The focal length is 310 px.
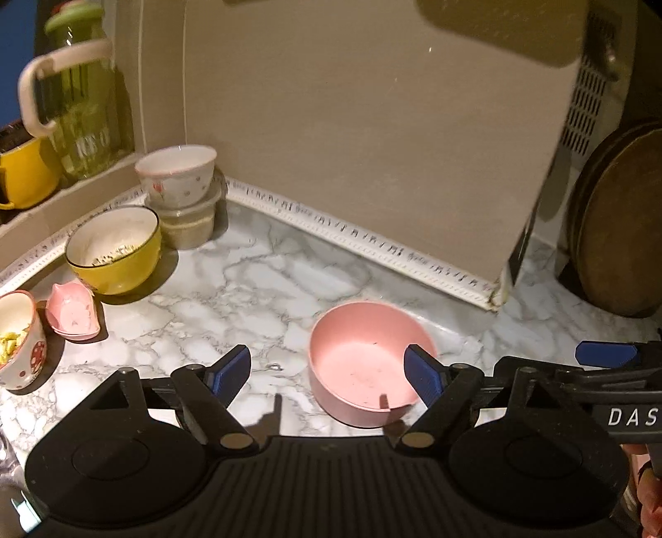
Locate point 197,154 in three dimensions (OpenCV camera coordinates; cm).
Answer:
(-18.1, -16.7, 38.1)

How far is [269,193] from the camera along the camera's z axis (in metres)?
0.402

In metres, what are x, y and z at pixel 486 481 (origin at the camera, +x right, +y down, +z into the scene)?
(0.030, 0.039, 0.043)

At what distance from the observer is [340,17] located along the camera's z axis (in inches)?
8.90

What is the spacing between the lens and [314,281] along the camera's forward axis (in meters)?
0.390

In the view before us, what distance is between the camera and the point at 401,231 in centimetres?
33.4

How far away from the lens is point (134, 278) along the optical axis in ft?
1.001

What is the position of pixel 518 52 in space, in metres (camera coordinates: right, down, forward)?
(0.159, -0.186, 0.171)

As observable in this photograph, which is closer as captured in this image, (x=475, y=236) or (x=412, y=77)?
(x=412, y=77)

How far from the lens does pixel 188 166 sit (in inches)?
14.72

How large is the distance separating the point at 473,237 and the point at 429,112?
13.2 centimetres

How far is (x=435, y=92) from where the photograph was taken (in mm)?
232

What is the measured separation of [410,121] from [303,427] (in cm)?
29.5

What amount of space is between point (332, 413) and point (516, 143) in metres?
0.285

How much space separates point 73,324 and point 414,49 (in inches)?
18.06

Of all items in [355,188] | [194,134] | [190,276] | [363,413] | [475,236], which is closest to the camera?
[363,413]

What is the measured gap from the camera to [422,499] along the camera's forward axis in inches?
1.65

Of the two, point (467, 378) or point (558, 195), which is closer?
point (467, 378)

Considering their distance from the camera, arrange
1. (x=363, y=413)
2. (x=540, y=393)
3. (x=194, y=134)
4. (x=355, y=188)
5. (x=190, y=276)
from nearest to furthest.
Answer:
1. (x=540, y=393)
2. (x=363, y=413)
3. (x=355, y=188)
4. (x=190, y=276)
5. (x=194, y=134)

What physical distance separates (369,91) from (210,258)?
29.1 centimetres

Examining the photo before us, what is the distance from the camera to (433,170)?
0.277 meters

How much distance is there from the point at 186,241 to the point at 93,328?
0.603 feet

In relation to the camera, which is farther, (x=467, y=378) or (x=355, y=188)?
(x=355, y=188)
